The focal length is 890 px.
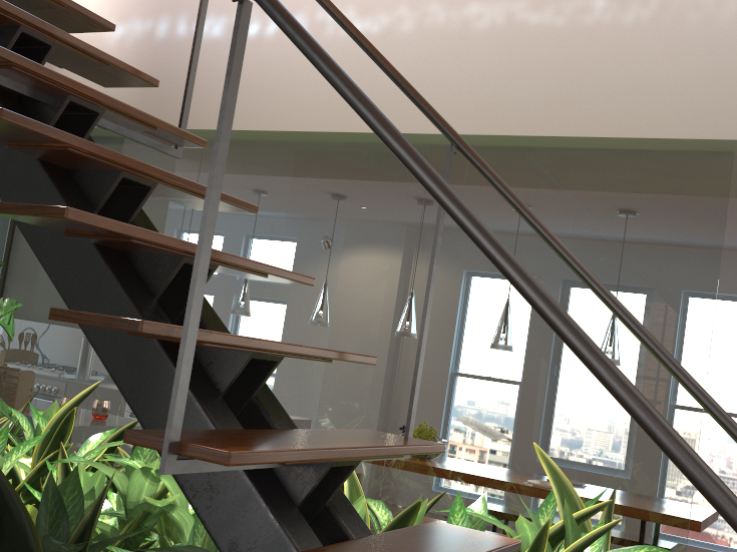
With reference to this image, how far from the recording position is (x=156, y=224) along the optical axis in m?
4.35

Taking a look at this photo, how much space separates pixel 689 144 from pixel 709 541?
5.16 meters

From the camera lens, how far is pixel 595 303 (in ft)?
10.8

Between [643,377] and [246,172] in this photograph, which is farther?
[246,172]

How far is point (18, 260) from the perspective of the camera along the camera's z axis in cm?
476

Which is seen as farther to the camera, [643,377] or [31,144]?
[643,377]

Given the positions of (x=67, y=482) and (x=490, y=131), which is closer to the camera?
(x=67, y=482)

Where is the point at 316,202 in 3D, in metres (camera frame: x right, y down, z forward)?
(-0.23, -0.32, 3.94)

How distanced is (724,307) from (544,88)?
487cm

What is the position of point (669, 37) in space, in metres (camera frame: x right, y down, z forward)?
(1.08, -0.86, 3.15)

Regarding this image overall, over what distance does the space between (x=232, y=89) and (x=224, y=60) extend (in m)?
2.90

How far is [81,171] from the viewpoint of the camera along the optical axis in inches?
76.6

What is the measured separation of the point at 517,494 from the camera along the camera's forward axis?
10.8 ft

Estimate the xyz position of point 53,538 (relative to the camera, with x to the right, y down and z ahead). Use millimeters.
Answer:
(-662, 554, 1899)

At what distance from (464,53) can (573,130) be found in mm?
574

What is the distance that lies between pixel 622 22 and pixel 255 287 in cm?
191

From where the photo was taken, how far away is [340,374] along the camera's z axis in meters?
3.75

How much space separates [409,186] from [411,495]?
1.26m

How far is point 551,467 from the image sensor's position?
2767 millimetres

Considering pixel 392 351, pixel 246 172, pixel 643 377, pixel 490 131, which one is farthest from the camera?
pixel 246 172

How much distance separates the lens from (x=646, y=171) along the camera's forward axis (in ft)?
10.7

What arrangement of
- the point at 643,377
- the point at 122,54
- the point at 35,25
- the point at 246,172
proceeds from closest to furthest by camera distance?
the point at 35,25 < the point at 643,377 < the point at 246,172 < the point at 122,54

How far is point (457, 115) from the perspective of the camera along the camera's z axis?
11.5 ft
